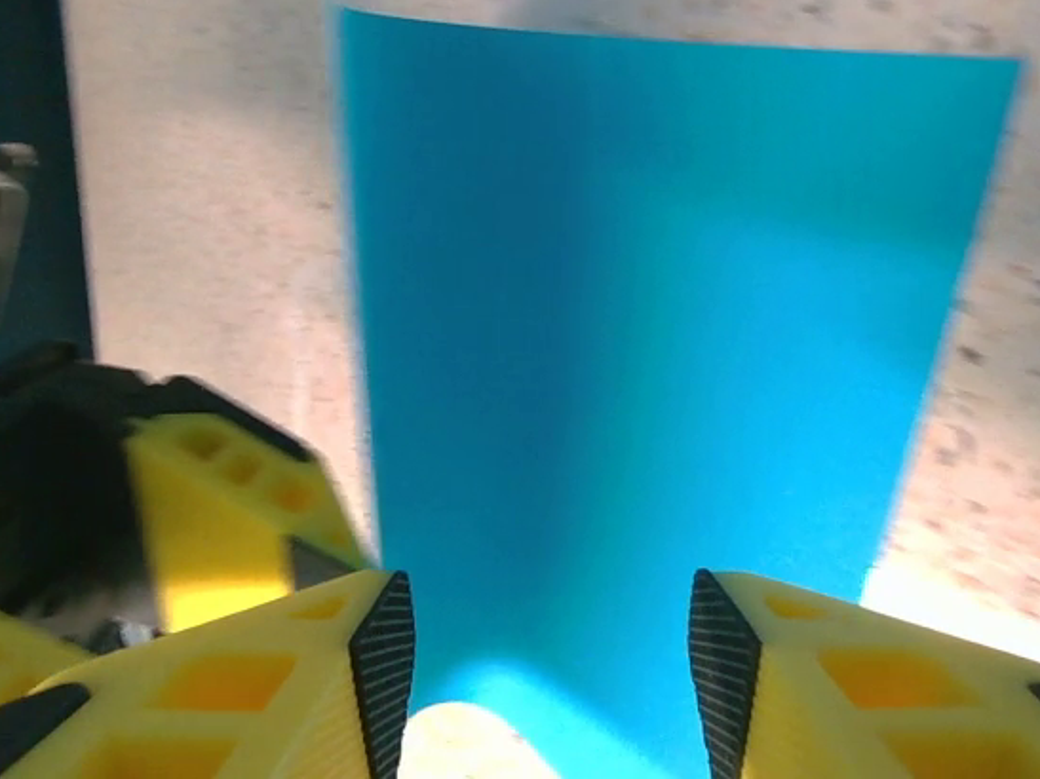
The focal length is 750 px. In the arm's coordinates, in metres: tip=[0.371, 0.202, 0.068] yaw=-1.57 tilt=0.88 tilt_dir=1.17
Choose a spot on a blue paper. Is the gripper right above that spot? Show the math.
Blue paper: pixel (658, 266)
Spot straight below the gripper: (808, 486)
Error right in the image ≈ -0.035 m
Error up in the image ≈ 0.038 m
Image right, in the arm's axes = (cos(yaw), sin(yaw)) = (cos(-1.57), sin(-1.57)) = (0.001, -1.000)
Image up, in the arm's axes = (-sin(yaw), cos(yaw)) = (1.000, 0.001)
Move = error right × image right + error up × image up = -0.035 × (0.001, -1.000) + 0.038 × (1.000, 0.001) = (0.038, 0.035) m
Target = tip + move = (0.371, 0.202) + (0.038, 0.035) = (0.409, 0.237) m
Length of the move = √(0.038² + 0.035²) = 0.052 m
Lined up (within 0.02 m)? 0.052 ≥ 0.02, so no
